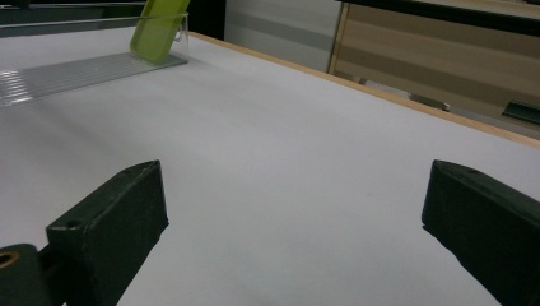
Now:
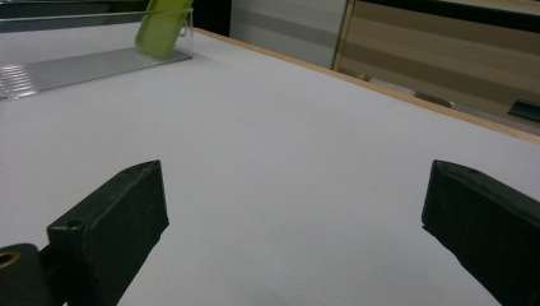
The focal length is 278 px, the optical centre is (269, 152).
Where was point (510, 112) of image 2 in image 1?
[503, 114]
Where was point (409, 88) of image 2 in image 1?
[405, 91]
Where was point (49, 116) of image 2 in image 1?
[42, 122]
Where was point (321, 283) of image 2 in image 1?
[318, 289]
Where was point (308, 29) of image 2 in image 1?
[304, 33]
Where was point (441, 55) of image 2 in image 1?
[435, 57]
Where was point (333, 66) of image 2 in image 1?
[328, 70]
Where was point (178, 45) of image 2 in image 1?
[174, 49]
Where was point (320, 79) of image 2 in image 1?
[315, 83]
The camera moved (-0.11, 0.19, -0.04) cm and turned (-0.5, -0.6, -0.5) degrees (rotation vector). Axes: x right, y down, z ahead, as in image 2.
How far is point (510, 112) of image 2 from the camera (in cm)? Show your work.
Same point in image 1: (503, 114)
Lens distortion: small
Without the rotation = (503, 114) rotated by (0.5, 0.6, 0.5) degrees = (509, 113)
Shift in x = 509 - 510 = -1 px, too small to triangulate
Depth by eye ~ 117.2 cm
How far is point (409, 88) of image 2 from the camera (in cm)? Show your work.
Same point in image 1: (405, 91)
Lens distortion: small
Without the rotation = (405, 91) rotated by (0.5, 0.6, 0.5) degrees = (409, 89)
Shift in y = 89 - 88 = 1 px, too small to triangulate
Depth by eye ~ 137.9 cm
